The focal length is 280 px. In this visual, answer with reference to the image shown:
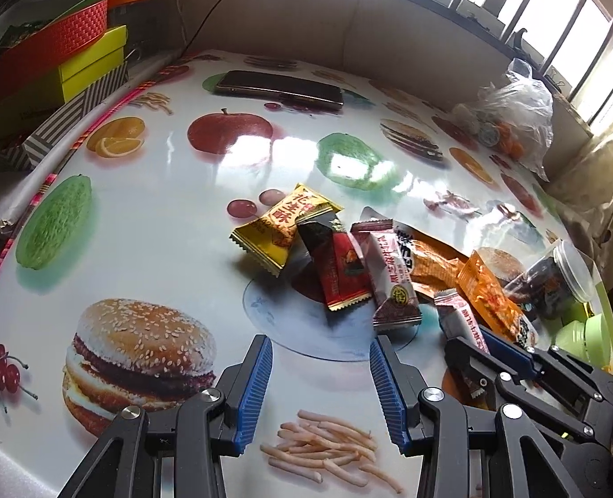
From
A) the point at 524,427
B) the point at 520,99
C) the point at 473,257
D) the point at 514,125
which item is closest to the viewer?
the point at 524,427

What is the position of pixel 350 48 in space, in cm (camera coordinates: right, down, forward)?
(7.8, -39.2, 42.5)

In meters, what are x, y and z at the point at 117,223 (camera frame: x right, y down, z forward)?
(-0.129, -0.021, 0.156)

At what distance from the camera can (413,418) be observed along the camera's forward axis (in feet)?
0.21

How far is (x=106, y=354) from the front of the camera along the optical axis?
0.362 feet

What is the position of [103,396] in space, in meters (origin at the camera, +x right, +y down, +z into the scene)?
(-0.107, 0.073, 0.097)

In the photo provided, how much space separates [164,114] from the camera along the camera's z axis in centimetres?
23.9

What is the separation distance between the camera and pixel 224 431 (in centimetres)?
6.4

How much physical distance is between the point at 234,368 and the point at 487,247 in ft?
0.83

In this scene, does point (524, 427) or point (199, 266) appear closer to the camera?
point (524, 427)

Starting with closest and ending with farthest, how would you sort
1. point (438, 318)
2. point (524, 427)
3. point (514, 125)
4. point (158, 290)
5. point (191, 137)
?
1. point (524, 427)
2. point (158, 290)
3. point (438, 318)
4. point (191, 137)
5. point (514, 125)

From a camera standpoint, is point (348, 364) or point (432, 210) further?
point (432, 210)

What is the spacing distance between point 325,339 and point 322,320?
1.1cm

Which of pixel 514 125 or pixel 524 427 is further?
pixel 514 125

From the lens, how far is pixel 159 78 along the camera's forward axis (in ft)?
0.97

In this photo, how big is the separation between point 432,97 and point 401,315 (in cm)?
53.6

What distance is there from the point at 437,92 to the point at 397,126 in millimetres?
266

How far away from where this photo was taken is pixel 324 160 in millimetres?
239

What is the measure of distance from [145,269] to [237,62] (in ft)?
1.28

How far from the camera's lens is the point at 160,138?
0.21m

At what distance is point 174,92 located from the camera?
10.73 inches

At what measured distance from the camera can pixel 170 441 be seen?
0.198 feet

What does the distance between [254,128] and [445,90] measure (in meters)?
0.47
